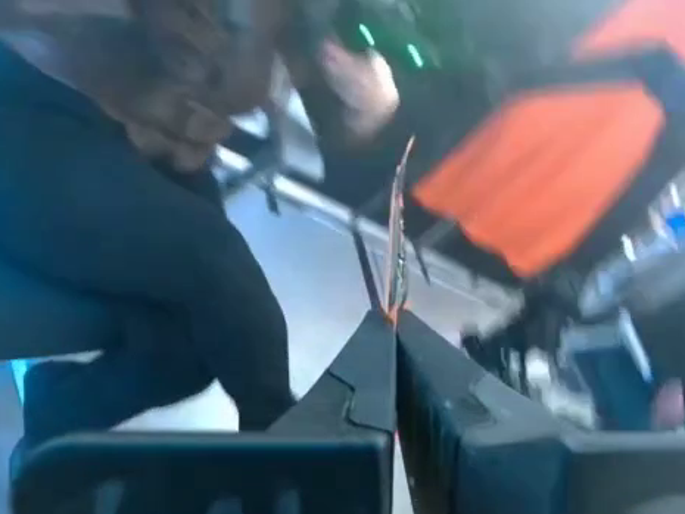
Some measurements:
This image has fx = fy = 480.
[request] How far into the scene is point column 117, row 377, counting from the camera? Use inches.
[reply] 26.2 in
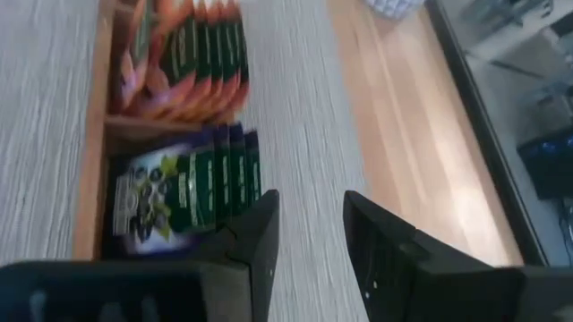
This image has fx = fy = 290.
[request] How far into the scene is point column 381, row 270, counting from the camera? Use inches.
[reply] 3.0 in
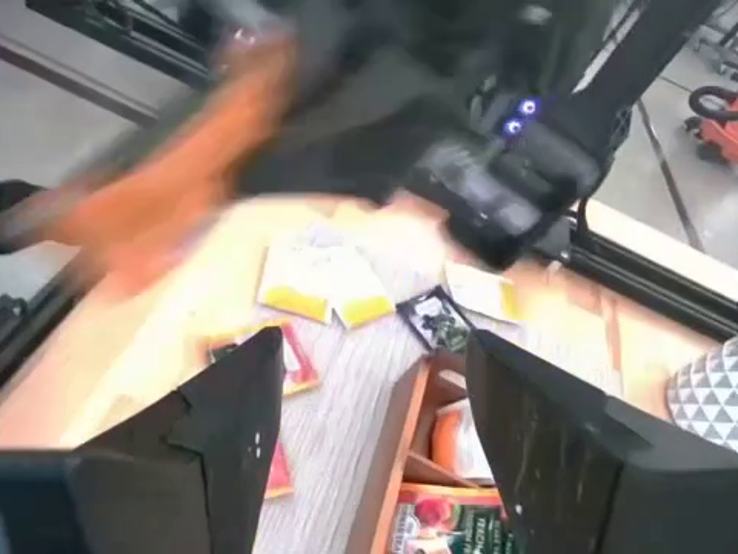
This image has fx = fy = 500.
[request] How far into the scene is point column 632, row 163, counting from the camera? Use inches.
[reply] 124.0 in
